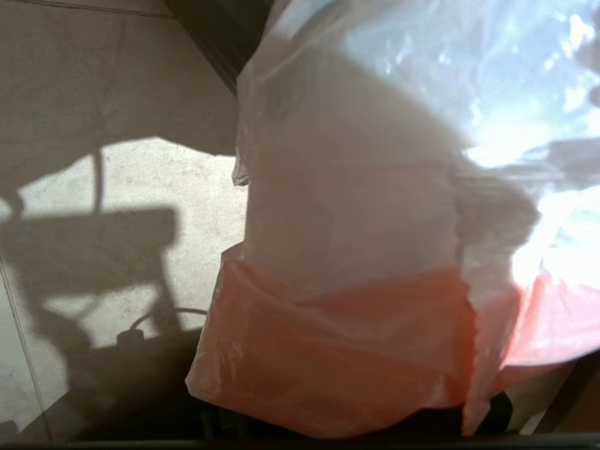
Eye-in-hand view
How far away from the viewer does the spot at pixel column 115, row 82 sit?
About 32.8 centimetres.
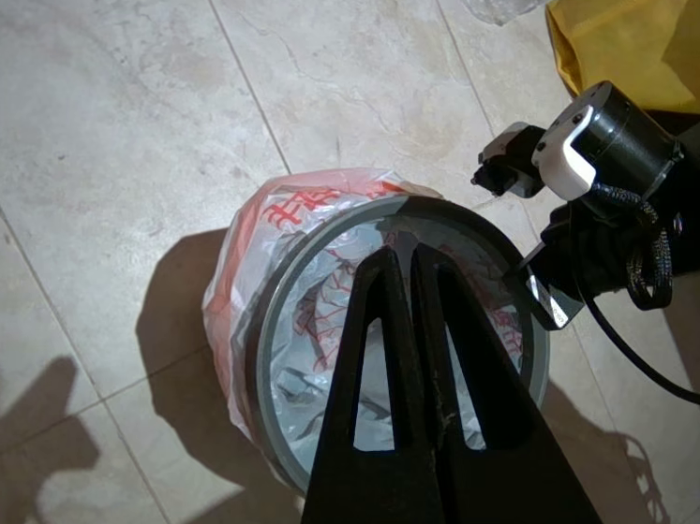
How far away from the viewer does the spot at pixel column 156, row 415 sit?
About 67.0 centimetres.
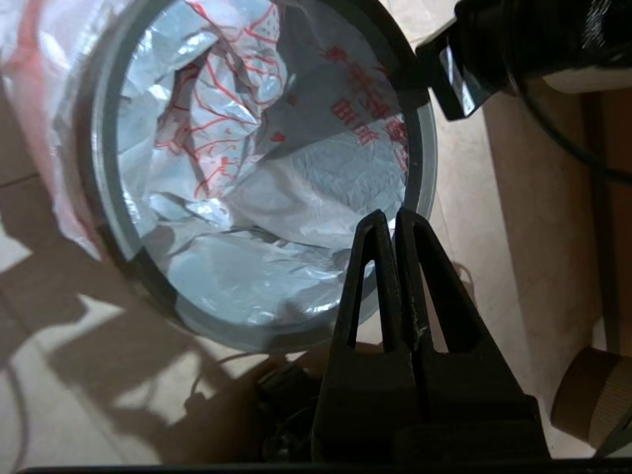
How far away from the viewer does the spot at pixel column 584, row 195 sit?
About 104.6 centimetres.
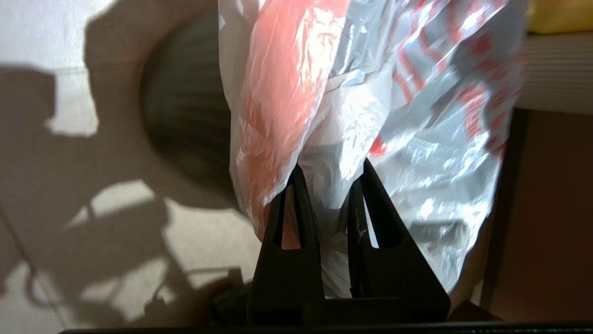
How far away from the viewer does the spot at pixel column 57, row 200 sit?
About 33.6 centimetres.
